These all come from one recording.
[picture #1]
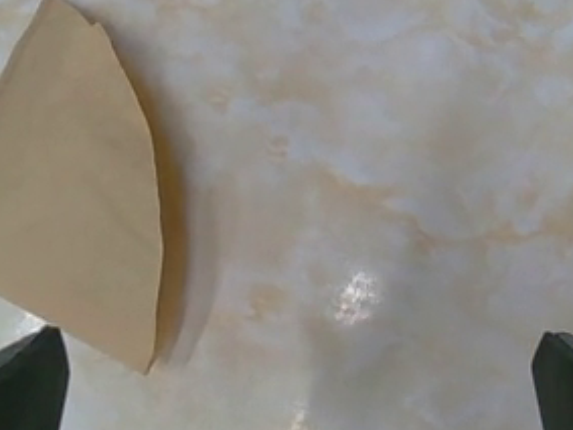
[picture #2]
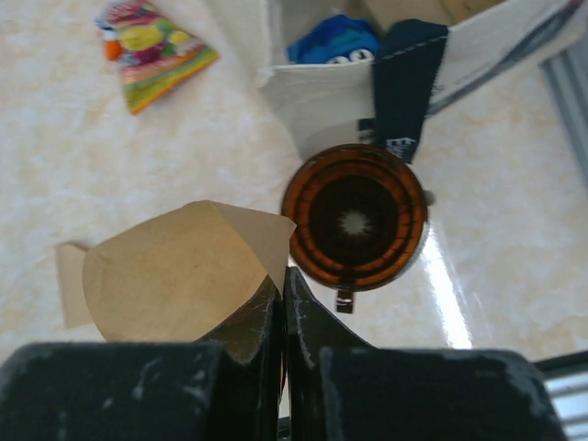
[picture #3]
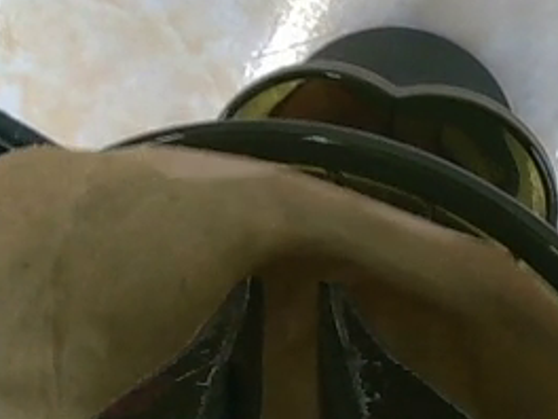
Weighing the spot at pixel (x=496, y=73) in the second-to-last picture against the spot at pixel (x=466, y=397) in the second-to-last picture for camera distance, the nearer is the spot at pixel (x=466, y=397) in the second-to-last picture.
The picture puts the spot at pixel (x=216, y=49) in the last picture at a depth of 309 mm.
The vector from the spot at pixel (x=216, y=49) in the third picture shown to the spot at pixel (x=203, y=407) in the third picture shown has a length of 235 mm.
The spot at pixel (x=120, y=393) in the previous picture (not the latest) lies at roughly 31 mm from the camera.
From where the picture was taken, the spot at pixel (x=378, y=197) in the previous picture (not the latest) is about 293 mm away.
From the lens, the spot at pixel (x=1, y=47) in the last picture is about 328 mm away.
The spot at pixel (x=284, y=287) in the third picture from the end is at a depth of 289 mm.
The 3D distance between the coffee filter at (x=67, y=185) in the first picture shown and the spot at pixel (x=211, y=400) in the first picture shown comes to 95 mm.
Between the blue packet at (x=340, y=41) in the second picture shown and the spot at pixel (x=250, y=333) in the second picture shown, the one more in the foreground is the spot at pixel (x=250, y=333) in the second picture shown.
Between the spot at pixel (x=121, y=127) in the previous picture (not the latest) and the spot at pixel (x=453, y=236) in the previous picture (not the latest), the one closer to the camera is the spot at pixel (x=453, y=236) in the previous picture (not the latest).
